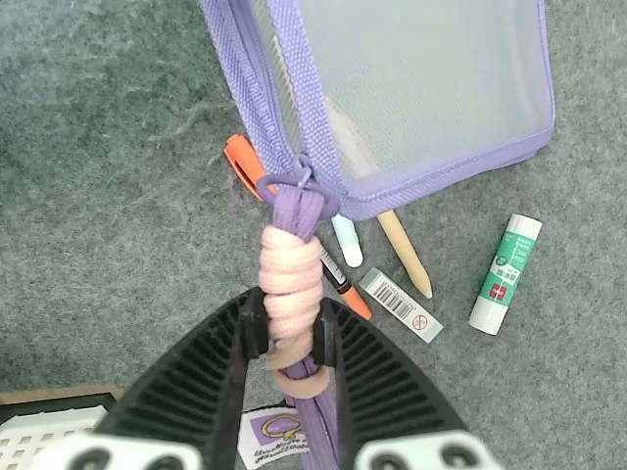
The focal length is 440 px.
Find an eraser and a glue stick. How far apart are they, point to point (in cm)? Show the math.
Eraser: pixel (395, 303), depth ≈ 27.9 cm
Glue stick: pixel (504, 258), depth ≈ 29.5 cm
Difference in the image plane ≈ 8.0 cm
Depth difference = 29.5 - 27.9 = 1.6 cm
Total distance = sqrt(difference in the image plane^2 + depth difference^2) = sqrt(8.0^2 + 1.6^2) = 8.2 cm
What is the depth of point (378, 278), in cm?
27.5
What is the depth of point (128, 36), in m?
0.239
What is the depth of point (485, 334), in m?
0.315
